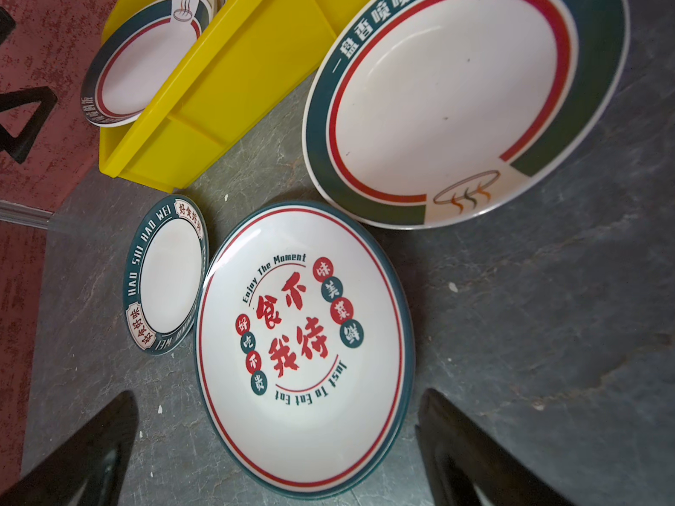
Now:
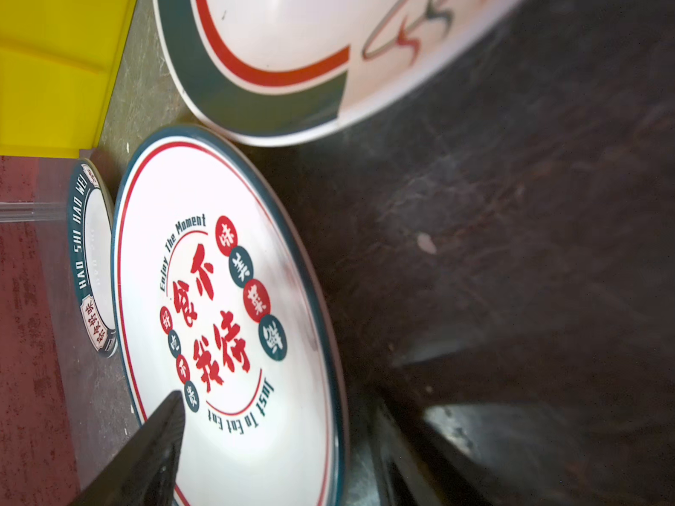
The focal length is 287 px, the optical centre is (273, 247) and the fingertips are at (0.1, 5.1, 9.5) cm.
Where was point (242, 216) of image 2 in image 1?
[343, 260]
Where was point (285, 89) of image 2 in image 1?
[385, 202]
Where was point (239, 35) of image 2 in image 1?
[356, 166]
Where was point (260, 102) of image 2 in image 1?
[368, 203]
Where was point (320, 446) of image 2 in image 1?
[385, 402]
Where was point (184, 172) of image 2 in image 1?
[304, 226]
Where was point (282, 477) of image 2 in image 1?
[346, 426]
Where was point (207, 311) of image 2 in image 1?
[292, 317]
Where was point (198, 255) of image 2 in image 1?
[293, 279]
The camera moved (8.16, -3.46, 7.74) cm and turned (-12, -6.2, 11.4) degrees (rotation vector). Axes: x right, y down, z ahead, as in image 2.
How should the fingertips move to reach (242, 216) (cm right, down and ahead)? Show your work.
Same point in image 1: (343, 260)
Lens distortion: small
Corrected for the turn = (343, 260) rotated by (12, 6.2, -11.4) degrees = (374, 181)
Shift in x = 374 − 242 = 132 px
Pixels from centre = 374 − 273 = 101 px
Depth = (focal length × move right − pixels from centre × move ahead) ÷ shift = (287 × 8.16 − 101 × 7.74) ÷ 132 = (2341.92 − 781.74) ÷ 132 = 1560.18 ÷ 132 = 11.8 cm
Right of the camera = (x − centre x) × depth ÷ focal length = (242 − 273) × 11.8 ÷ 287 = -1.3 cm
Down from the camera = (y − centre y) × depth ÷ focal length = (216 − 247) × 11.8 ÷ 287 = -1.3 cm
Offset = (right, down, depth) − fingertips = (-1.3, -1.3, 11.8) − (0.1, 5.1, 9.5) = (-1.4, -6.4, 2.3) cm
Between the fingers? no
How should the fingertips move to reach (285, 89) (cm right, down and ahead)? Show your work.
Same point in image 1: (385, 202)
Lens distortion: small
Corrected for the turn = (385, 202) rotated by (12, 6.2, -11.4) degrees = (413, 106)
Shift in x = 413 − 285 = 128 px
Pixels from centre = 413 − 273 = 140 px
Depth = (focal length × move right − pixels from centre × move ahead) ÷ shift = (287 × 8.16 − 140 × 7.74) ÷ 128 = (2341.92 − 1083.6) ÷ 128 = 1258.32 ÷ 128 = 9.8 cm
Right of the camera ≈ 0.4 cm
Down from the camera ≈ -5.0 cm
Offset = (right, down, depth) − fingertips = (0.4, -5.0, 9.8) − (0.1, 5.1, 9.5) = (0.3, -10.1, 0.3) cm
Between the fingers? no
